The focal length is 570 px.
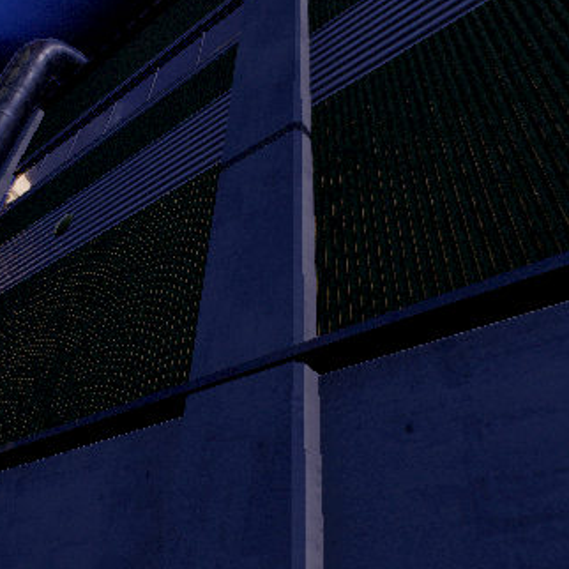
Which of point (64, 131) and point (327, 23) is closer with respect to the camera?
point (327, 23)

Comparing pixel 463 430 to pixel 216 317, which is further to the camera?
pixel 216 317

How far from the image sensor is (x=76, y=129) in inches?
435

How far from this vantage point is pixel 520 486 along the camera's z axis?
2.77 m

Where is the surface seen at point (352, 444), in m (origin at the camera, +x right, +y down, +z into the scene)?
(0.34, 0.86, 3.34)

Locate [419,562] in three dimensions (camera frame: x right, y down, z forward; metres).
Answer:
(0.58, 1.24, 2.83)

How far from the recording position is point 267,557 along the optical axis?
3.02 m

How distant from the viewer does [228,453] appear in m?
3.54

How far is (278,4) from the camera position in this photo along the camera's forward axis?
7117 mm

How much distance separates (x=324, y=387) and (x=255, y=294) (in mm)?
905

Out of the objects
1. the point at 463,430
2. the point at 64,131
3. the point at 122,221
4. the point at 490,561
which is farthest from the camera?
the point at 64,131

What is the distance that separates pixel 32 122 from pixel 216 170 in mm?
9382

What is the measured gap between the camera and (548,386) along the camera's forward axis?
9.59 feet

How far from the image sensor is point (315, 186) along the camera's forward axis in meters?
4.85

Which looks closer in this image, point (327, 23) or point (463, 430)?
point (463, 430)

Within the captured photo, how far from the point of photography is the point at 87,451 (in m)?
4.73

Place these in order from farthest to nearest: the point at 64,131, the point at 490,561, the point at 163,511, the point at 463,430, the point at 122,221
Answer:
1. the point at 64,131
2. the point at 122,221
3. the point at 163,511
4. the point at 463,430
5. the point at 490,561

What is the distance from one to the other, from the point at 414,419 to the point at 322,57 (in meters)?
4.26

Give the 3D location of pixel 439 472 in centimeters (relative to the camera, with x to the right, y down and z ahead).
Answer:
(71, 89, 300)

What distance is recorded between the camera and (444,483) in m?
2.96

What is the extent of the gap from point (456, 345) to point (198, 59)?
7.25 m

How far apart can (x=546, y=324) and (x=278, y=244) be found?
1.92 meters

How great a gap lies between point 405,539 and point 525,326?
121cm
